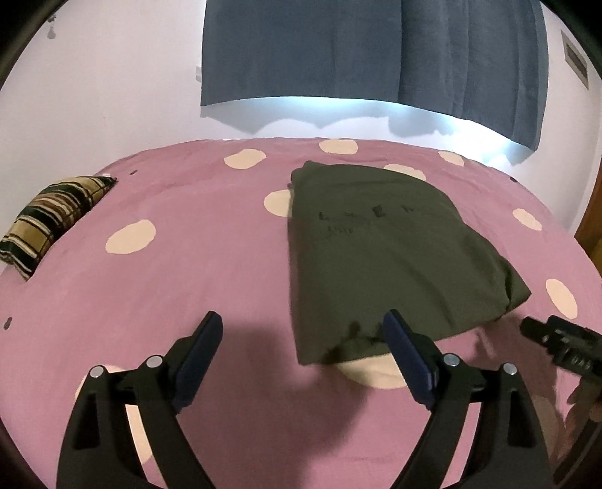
Tell me how far into the scene point <485, 337> sits, measured from the camera. Use cm. Answer: 17.2
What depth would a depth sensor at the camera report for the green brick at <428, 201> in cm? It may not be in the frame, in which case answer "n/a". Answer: n/a
Of the two, point <388, 128> and point <182, 301>, which one is farther back? Answer: point <388, 128>
How far into the scene is the pink spotted bedsheet at <187, 263>, counting from the camera in cm? It may not be in the frame, in which case answer "n/a". Answer: 25.6
Locate the olive shirt and estimate the distance from the camera (cm). It may not be in the frame, in which case answer "n/a". Answer: <376, 244>, 23.6 centimeters
